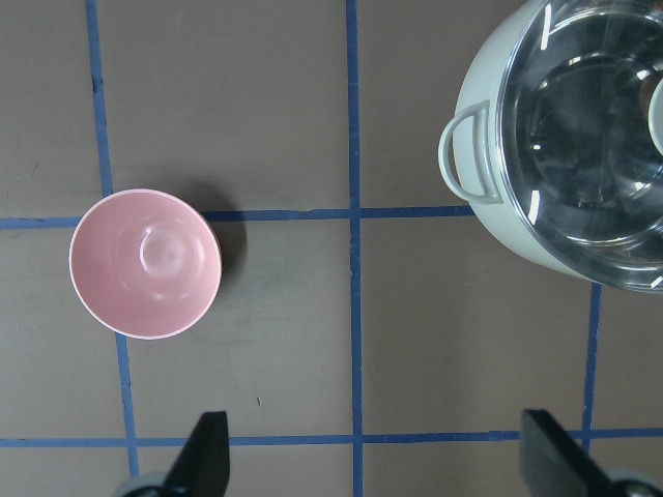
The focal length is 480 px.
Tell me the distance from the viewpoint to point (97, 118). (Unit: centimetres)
45.8 centimetres

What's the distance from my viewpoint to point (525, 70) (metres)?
0.334 metres

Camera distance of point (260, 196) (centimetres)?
46.7 centimetres

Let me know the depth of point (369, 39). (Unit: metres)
0.443 metres

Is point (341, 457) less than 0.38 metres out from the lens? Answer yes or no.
No

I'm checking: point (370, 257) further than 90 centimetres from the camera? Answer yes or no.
No

